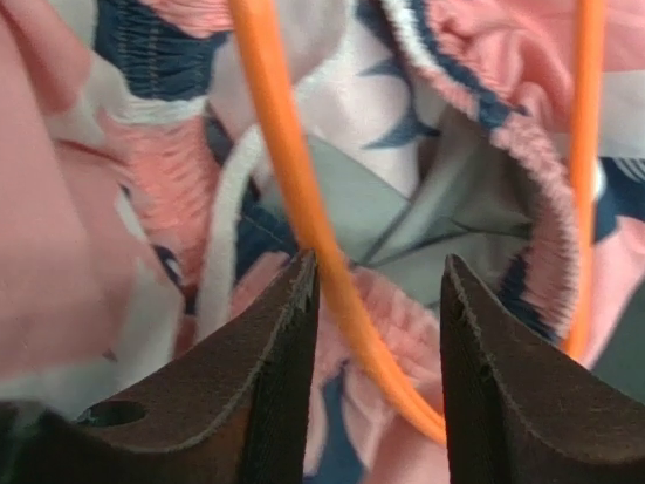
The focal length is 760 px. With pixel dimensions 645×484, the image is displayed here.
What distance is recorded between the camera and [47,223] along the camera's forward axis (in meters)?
0.128

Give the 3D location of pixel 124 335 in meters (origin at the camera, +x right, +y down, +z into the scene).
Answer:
(-0.035, 0.016, 0.141)

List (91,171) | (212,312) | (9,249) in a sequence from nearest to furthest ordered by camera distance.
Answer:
(9,249) → (91,171) → (212,312)

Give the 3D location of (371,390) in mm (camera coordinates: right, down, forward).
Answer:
(12, 35, 181)

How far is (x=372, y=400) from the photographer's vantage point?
18.2cm

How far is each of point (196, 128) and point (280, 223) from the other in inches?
1.14

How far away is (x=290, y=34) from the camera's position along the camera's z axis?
0.168 metres

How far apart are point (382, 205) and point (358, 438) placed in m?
0.057

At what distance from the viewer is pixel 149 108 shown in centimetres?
16.2

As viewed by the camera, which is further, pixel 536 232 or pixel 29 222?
pixel 536 232

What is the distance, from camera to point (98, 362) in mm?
138

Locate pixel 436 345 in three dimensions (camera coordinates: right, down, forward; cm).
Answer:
(2.8, 2.5, 18.4)

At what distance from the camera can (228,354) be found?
0.320ft

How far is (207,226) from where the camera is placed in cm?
17.6

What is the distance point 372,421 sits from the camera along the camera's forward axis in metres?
0.183

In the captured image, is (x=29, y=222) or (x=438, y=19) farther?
(x=438, y=19)

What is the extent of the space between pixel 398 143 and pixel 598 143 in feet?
0.194

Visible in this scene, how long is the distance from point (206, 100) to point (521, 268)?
8.7 centimetres

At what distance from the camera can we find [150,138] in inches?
6.51

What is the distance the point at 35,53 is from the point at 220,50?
0.048 metres

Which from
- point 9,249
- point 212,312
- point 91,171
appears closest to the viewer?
point 9,249

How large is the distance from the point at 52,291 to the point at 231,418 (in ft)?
0.213

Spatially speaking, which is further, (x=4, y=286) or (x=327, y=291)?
(x=327, y=291)
